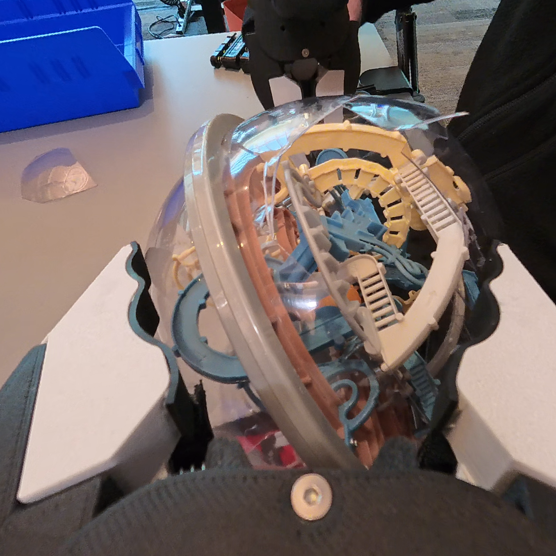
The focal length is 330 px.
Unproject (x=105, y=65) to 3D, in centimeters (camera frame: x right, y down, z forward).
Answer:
(-20.1, -25.9, 41.9)

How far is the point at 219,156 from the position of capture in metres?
0.118

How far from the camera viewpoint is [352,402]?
3.84 inches

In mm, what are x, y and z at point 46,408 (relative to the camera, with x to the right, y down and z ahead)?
(-44, 26, 72)

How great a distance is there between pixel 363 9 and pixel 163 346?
0.365m

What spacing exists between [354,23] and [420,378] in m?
0.269

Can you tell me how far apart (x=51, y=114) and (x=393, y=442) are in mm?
568

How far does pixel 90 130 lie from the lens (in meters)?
0.462

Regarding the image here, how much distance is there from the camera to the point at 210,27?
4.861ft

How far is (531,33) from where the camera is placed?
0.711ft

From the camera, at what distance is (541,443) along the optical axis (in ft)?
0.181

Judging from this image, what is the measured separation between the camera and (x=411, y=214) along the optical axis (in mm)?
135

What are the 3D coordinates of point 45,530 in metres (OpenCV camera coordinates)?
(-0.033, 0.037, 0.055)

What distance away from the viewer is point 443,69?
1.728 m

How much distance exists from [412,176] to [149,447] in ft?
0.404

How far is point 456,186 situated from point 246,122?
0.099 meters

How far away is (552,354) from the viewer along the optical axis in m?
0.070
